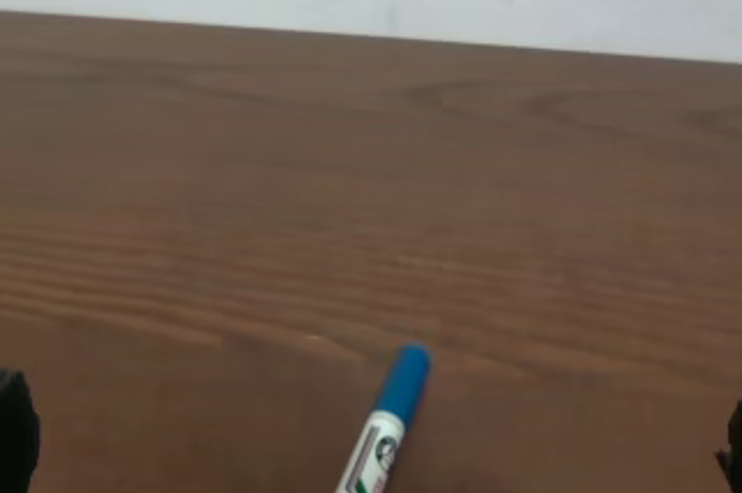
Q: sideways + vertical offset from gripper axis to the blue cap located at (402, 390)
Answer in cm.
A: 1.1 centimetres to the right and 14.2 centimetres down
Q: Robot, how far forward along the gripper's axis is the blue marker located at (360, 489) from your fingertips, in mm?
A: 106 millimetres
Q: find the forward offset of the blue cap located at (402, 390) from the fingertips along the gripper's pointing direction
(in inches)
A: 5.9 inches
